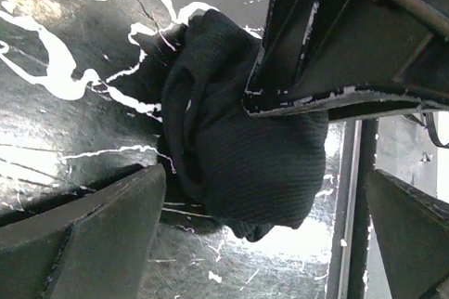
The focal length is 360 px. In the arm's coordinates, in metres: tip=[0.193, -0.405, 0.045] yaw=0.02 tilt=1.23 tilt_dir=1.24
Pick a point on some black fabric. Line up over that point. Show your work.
Black fabric: pixel (253, 170)
Going straight down, the gripper lands at: (261, 178)
Offset right in the image: about -0.008 m
Offset up in the image: about 0.002 m
Image right, in the arm's axes = (cos(yaw), sin(yaw)) = (cos(0.02), sin(0.02)) = (1.000, 0.020)
Image up, in the arm's axes = (-sin(yaw), cos(yaw)) = (-0.020, 1.000)
Move = offset right * image right + offset up * image up = -0.008 * (1.000, 0.020) + 0.002 * (-0.020, 1.000) = (-0.008, 0.002) m
New position = tip + move = (0.193, -0.405) + (-0.008, 0.002) = (0.185, -0.403) m
Length of the move = sqrt((-0.008)^2 + 0.002^2) = 0.008 m
Lined up before moving (within 0.02 m)? 0.008 < 0.02, so yes
